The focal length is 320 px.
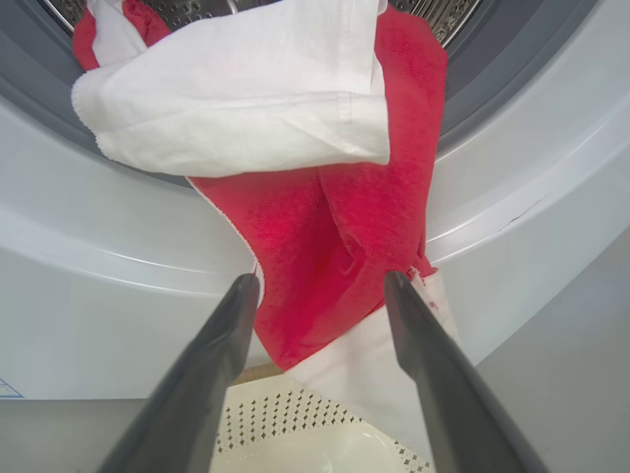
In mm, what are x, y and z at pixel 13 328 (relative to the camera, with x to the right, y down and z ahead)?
(-235, 72, 240)

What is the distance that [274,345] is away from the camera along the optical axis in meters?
0.22

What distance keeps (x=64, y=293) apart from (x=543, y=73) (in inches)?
12.95

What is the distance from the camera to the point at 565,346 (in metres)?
0.56

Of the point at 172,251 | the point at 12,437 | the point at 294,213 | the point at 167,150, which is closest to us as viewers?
the point at 167,150

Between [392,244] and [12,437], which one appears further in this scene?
[12,437]

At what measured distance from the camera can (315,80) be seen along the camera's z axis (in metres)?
0.15

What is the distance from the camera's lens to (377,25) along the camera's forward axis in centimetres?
15.7

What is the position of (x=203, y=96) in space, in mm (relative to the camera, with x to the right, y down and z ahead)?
(-45, -57, 132)

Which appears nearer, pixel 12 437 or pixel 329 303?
pixel 329 303

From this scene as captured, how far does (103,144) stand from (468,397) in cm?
16.5

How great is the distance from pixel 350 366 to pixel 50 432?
365mm

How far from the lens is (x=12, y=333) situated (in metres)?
0.24

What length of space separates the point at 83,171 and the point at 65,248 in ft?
0.19

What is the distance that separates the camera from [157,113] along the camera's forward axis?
5.03 inches

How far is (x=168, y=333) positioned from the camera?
265 mm

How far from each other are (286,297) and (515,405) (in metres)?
0.47

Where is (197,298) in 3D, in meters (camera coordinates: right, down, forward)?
(-0.088, 0.047, 0.237)

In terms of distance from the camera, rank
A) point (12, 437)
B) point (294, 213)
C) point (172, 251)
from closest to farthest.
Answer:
point (294, 213) → point (172, 251) → point (12, 437)

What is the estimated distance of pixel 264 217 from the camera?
164 millimetres

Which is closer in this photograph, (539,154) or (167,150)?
(167,150)

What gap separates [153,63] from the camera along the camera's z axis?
13.7 centimetres

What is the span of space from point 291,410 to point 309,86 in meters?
0.33
